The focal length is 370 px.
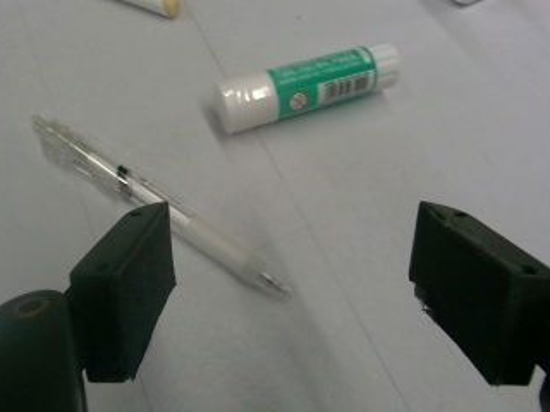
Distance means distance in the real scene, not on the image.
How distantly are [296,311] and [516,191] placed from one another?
13.5 centimetres

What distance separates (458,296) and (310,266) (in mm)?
92

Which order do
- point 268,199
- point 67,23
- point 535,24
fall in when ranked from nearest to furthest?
point 268,199, point 67,23, point 535,24

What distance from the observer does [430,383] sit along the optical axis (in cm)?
16.0

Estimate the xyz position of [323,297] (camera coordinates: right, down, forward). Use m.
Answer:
(0.022, 0.041, 0.168)

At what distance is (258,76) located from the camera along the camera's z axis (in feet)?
0.590

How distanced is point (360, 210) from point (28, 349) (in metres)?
0.155

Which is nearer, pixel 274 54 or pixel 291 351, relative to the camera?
pixel 291 351

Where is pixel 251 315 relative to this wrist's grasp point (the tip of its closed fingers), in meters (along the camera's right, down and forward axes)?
(-0.014, 0.039, 0.048)

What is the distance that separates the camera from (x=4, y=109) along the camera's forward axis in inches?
7.24

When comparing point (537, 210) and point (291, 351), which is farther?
point (537, 210)

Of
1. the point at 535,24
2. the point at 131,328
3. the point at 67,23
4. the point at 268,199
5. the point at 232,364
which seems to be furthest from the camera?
the point at 535,24

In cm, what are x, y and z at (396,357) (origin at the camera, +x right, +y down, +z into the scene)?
(5.2, 6.5, 16.2)

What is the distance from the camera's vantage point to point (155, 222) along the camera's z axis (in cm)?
8.8

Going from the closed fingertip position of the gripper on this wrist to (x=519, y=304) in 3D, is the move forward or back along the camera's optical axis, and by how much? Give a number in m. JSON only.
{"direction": "back", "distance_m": 0.042}

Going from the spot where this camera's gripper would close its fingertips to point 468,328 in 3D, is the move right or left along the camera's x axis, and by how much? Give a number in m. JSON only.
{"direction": "right", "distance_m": 0.038}

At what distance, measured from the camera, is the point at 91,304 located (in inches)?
2.60

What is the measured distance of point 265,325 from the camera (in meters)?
0.160

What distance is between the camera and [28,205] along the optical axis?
6.56 inches

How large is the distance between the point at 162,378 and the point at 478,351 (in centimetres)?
11.8

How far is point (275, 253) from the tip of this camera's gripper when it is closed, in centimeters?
6.1

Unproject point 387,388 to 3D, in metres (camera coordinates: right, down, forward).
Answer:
(0.047, 0.076, 0.157)

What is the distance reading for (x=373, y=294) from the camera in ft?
0.561

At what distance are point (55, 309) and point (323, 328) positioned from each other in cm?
12.2

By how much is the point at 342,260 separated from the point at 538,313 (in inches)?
4.18

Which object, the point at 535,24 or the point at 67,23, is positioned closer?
the point at 67,23

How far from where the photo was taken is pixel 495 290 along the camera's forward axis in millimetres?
74
